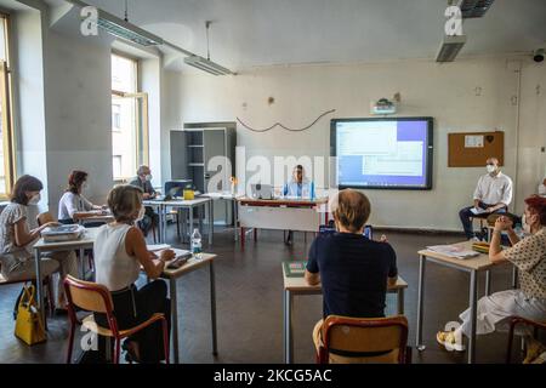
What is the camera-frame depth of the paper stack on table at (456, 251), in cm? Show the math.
Edges: (428, 246), (475, 256)
Real size across the view ≈ 36.9 cm
Size in the image = sqrt((475 - 428)^2 + (256 - 246)^2) = 48 px
Focal length ≈ 400 px
Distance = focal length * real size / size in the image = 400 * 36.9 / 48 = 307.5 cm
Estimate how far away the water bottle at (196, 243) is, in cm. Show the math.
Edges: (196, 227), (196, 256)
Real size across the view ≈ 21.2 cm
Size in the image = 256 - 227 = 29 px
Distance = focal length * real size / size in the image = 400 * 21.2 / 29 = 292.4 cm
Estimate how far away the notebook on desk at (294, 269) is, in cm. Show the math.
Edges: (283, 269), (305, 269)
Real size across the view ≈ 14.9 cm
Size in the image = 305 - 283 = 22 px
Distance = focal length * real size / size in the image = 400 * 14.9 / 22 = 270.9 cm
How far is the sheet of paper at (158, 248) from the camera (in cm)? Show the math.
Edges: (147, 248), (171, 247)
Real size across the view ≈ 18.6 cm
Size in the image = sqrt((171 - 147)^2 + (248 - 247)^2) = 24 px
Distance = focal length * real size / size in the image = 400 * 18.6 / 24 = 310.0 cm
